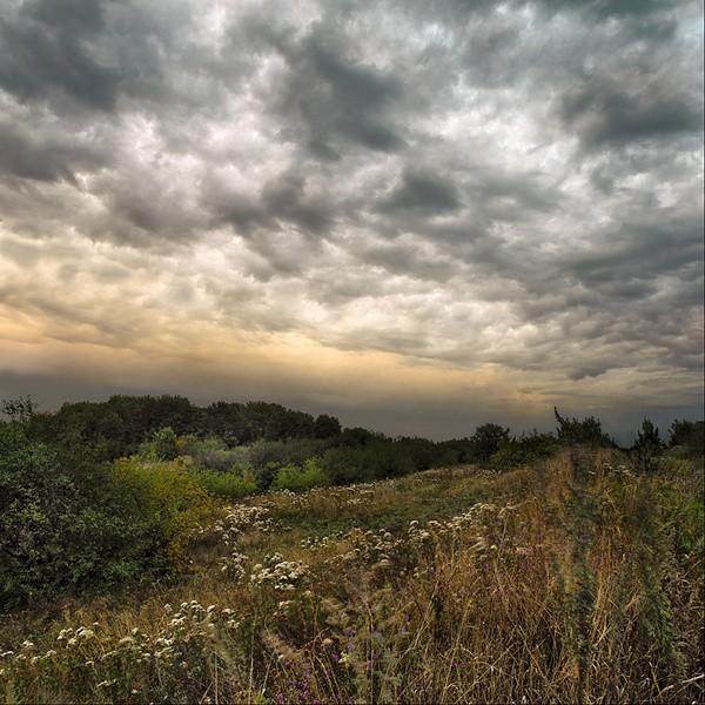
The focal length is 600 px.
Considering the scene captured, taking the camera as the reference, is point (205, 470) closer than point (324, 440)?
Yes

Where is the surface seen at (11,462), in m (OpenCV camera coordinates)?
(-6.46, 2.08, 11.43)

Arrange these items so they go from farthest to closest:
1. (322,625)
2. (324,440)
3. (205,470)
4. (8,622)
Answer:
(324,440)
(205,470)
(8,622)
(322,625)

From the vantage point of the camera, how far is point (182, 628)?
5449 millimetres

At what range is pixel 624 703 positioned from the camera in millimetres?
3352

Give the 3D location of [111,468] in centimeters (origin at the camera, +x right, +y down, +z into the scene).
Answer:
(-535, 256, 1337)

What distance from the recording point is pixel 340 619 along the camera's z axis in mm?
3883

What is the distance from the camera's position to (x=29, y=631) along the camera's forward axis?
8844mm

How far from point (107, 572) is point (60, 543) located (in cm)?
102

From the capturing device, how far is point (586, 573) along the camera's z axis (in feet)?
12.2

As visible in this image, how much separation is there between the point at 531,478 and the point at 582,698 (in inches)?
318

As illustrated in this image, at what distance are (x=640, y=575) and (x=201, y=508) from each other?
1349 cm

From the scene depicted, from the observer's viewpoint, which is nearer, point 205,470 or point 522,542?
point 522,542

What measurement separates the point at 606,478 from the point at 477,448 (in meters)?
22.1

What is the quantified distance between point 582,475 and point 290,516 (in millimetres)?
12874

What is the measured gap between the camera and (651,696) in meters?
3.68

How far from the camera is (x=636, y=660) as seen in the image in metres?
3.98

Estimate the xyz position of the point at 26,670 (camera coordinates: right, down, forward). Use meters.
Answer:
(-3.02, 2.94, 5.59)

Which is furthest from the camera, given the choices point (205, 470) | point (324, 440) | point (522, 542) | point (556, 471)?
point (324, 440)

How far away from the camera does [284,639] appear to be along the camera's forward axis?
466 cm

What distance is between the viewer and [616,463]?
38.5ft

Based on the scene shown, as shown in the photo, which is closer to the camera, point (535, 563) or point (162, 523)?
point (535, 563)

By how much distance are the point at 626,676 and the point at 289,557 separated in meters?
7.31
